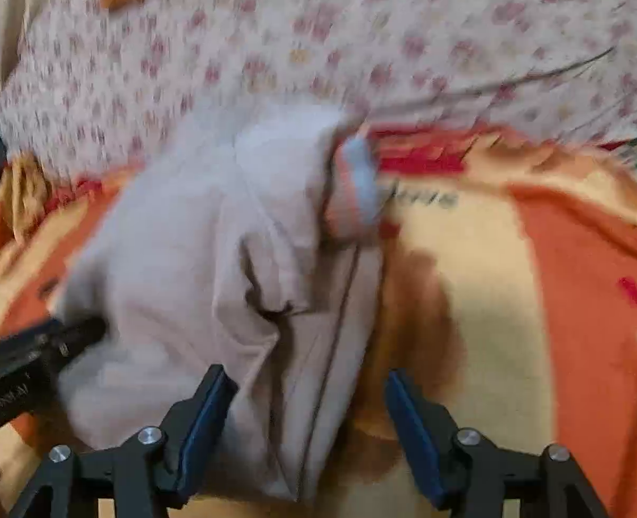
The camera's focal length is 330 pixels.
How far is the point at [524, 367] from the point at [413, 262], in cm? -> 8.8 centimetres
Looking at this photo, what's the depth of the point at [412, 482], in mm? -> 100 millimetres
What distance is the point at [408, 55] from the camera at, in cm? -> 31.4 centimetres
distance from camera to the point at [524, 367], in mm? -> 123 millimetres
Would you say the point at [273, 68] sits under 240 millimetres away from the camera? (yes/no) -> no
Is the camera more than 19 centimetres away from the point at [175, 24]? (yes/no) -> yes
